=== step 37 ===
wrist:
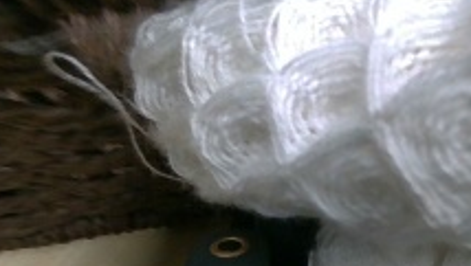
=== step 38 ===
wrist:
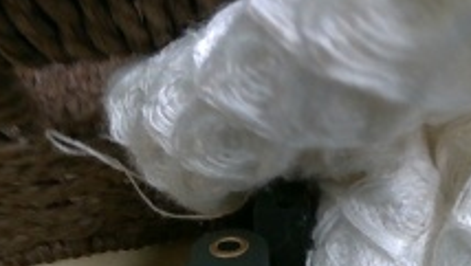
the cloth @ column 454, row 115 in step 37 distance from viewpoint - 5 cm
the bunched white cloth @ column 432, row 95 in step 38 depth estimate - 5 cm
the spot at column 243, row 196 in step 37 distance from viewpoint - 6 cm
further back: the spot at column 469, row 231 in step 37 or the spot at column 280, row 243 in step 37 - The spot at column 280, row 243 in step 37
